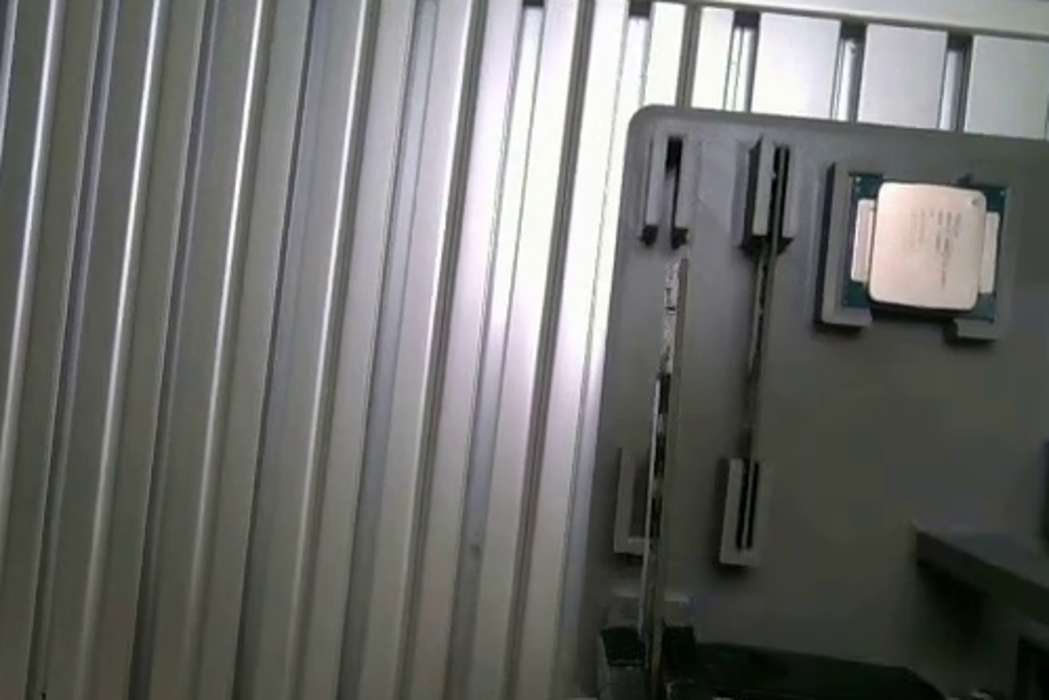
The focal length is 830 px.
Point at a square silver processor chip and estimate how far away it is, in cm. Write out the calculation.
Position in the image: (923, 251)
Endpoints: (856, 241), (994, 251)
Span in the image = √((994 - 856)² + (251 - 241)²) = 138 px
Actual span ≈ 4.8 cm
Depth = focal length · actual span / span in the image = 830 · 4.8 / 138 = 28.9 cm
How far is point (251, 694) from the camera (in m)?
0.308
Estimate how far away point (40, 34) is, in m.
0.311
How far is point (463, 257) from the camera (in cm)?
30.8
